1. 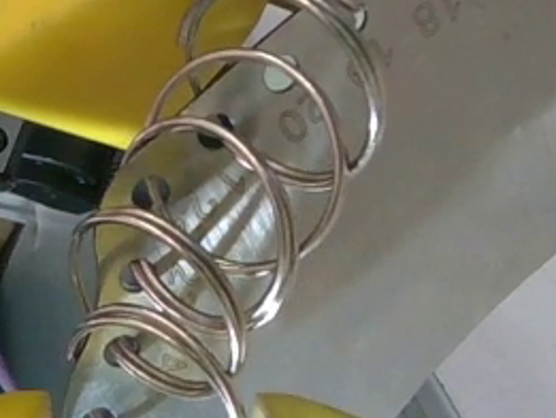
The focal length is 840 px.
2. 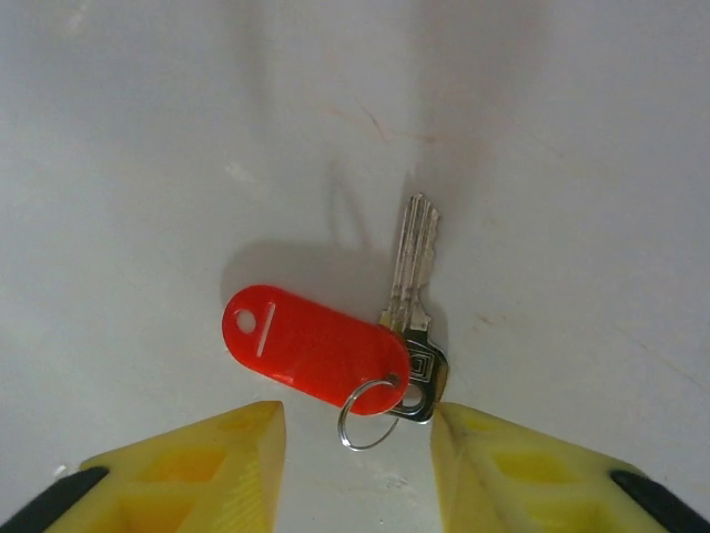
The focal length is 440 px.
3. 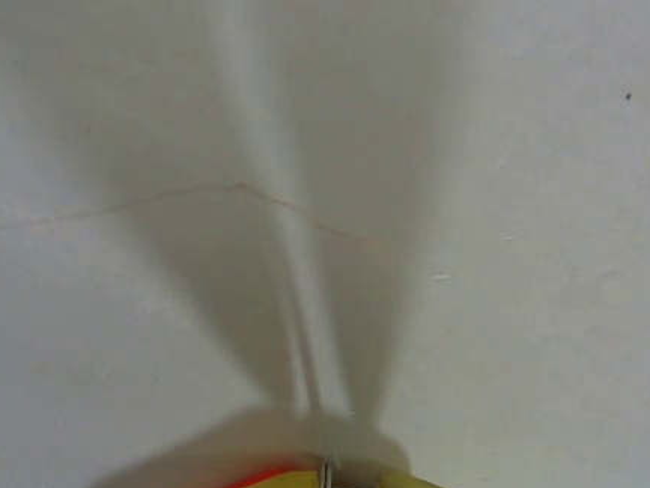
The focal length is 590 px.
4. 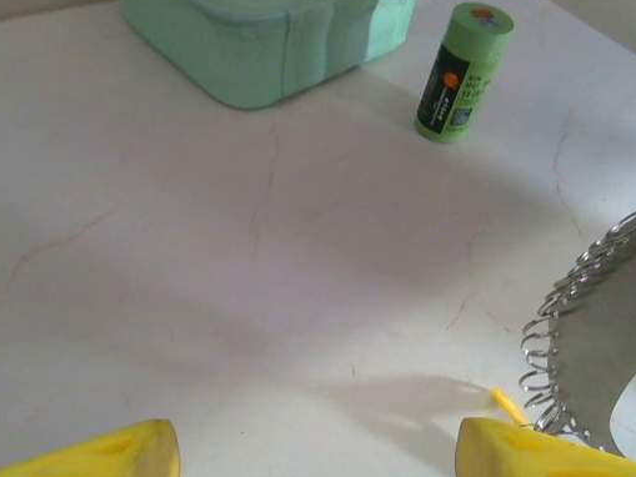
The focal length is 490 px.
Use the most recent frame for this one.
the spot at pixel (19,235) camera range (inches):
13.2
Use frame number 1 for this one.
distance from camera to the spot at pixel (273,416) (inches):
3.4
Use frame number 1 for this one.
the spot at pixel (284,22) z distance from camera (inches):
3.8
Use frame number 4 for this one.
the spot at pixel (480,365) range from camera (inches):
12.6
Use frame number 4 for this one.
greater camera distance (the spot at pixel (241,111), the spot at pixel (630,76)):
spot at pixel (630,76)
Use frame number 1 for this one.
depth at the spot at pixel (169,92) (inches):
3.7
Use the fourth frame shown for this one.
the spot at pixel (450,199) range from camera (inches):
16.3
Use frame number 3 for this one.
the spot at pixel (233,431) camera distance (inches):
3.7
